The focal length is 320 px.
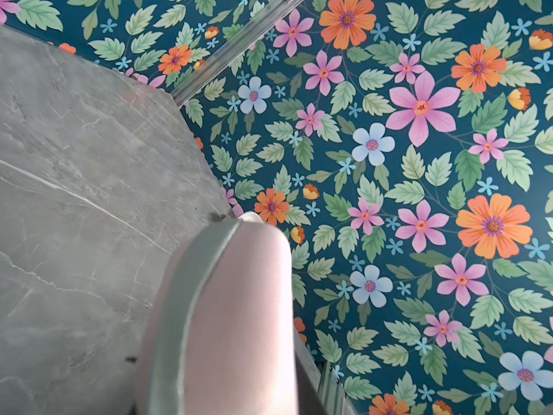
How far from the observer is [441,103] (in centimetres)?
71.1

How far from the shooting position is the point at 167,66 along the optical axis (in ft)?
2.288

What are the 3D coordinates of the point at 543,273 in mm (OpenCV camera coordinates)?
(506, 112, 709)

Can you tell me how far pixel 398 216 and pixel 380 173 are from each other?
0.095 metres

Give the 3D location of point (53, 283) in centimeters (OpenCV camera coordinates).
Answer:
(-21.5, 6.8, 29.2)

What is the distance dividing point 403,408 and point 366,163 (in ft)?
1.725

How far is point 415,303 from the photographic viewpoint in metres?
0.775

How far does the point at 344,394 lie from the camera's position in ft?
2.722

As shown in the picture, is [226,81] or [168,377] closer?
[168,377]

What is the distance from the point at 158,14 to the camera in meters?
0.554

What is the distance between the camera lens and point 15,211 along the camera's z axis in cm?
28.6

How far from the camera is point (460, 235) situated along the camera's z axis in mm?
735

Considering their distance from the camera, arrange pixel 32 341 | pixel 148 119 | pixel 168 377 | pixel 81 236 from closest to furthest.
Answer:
1. pixel 168 377
2. pixel 32 341
3. pixel 81 236
4. pixel 148 119

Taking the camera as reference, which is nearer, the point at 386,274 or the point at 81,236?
the point at 81,236

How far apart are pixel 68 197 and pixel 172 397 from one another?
14.39 inches

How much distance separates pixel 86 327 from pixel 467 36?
810mm

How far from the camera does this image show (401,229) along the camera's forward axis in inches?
30.01

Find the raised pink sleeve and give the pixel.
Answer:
[227, 339]
